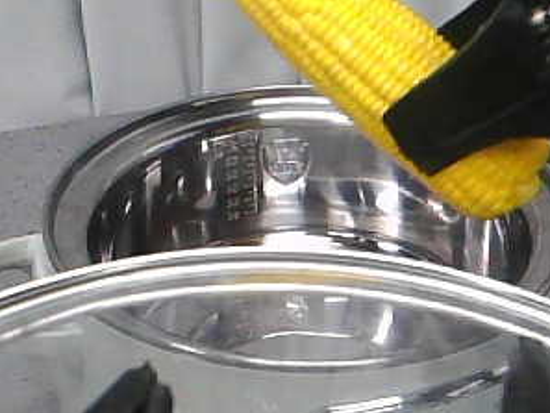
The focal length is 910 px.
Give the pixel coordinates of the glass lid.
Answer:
[315,271]

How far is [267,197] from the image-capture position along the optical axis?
1.708 feet

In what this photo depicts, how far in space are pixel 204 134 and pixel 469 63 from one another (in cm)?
20.9

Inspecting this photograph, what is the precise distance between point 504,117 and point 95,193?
199 millimetres

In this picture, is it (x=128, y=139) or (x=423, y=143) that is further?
(x=128, y=139)

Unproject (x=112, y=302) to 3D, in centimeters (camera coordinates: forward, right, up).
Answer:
(20.2, -3.5, -2.1)

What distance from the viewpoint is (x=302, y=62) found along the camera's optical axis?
1.174ft

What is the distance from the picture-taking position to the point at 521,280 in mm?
372

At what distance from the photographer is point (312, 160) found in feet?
1.69

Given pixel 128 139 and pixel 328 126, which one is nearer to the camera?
pixel 128 139

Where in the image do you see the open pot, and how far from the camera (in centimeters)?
(226,197), 50.9 centimeters

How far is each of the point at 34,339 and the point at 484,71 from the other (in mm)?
181

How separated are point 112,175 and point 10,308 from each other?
0.25 meters

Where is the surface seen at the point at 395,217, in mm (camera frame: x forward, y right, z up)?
(510, 68, -6)

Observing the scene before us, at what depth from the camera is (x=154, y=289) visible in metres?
0.21

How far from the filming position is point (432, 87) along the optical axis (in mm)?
325

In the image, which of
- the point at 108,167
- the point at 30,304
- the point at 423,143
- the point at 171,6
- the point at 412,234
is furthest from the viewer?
the point at 171,6

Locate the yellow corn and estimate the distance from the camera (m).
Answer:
(336,28), 0.346 m

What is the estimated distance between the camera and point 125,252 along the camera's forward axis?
44.4cm

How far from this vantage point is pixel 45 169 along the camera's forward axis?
71.2 centimetres
